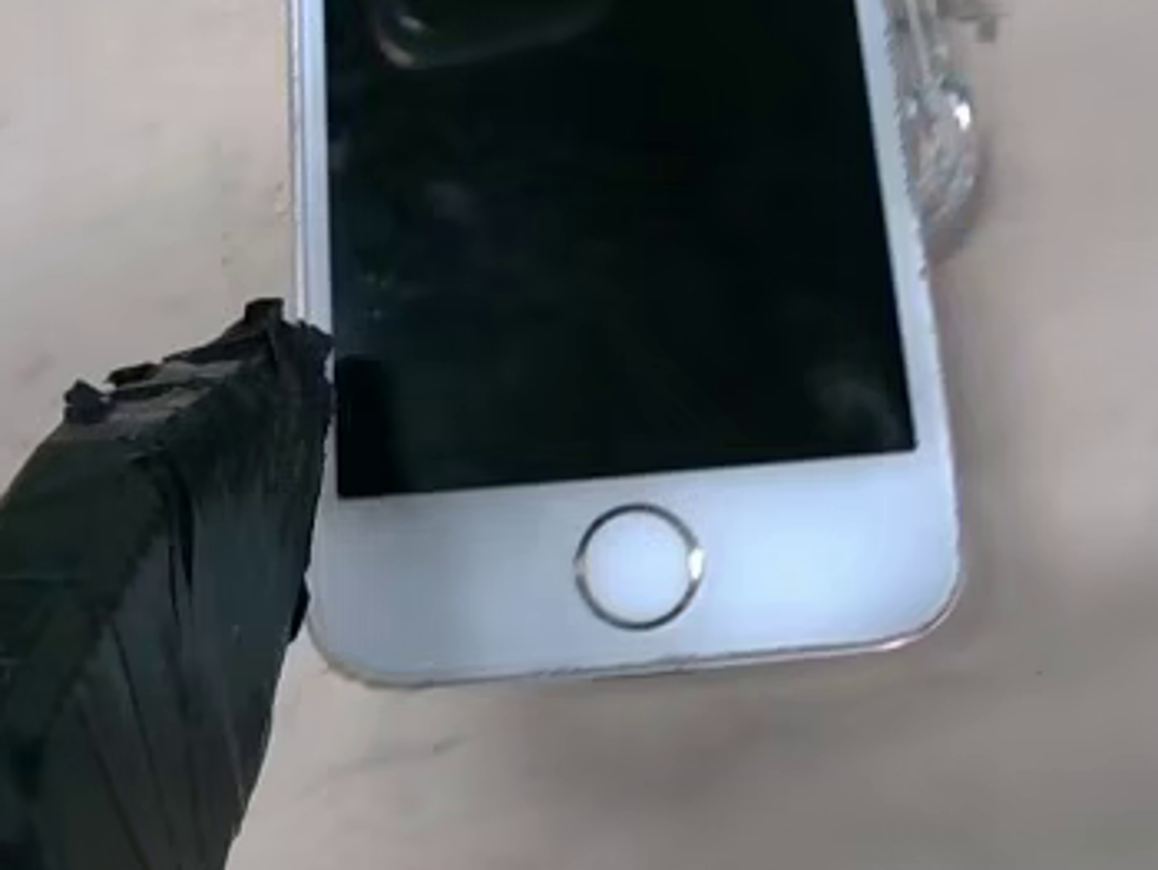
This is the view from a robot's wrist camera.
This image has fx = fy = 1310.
Measure the width of the home button from the image. Report lengths in centimeters.
=> 1.1 cm
What is the distance between the camera and the home button? Report lengths in centimeters.
=> 11.6 cm
Please report the distance between the lens and the white smartphone. Report lengths in centimeters.
=> 12.2 cm
